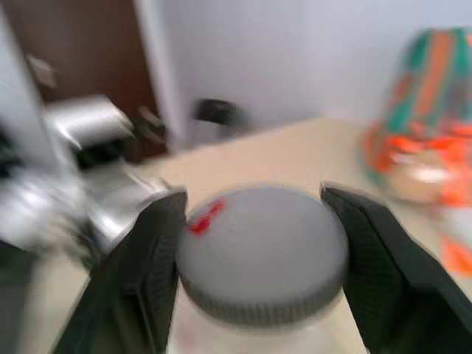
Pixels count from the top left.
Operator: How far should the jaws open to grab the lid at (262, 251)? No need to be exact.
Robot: 4 centimeters
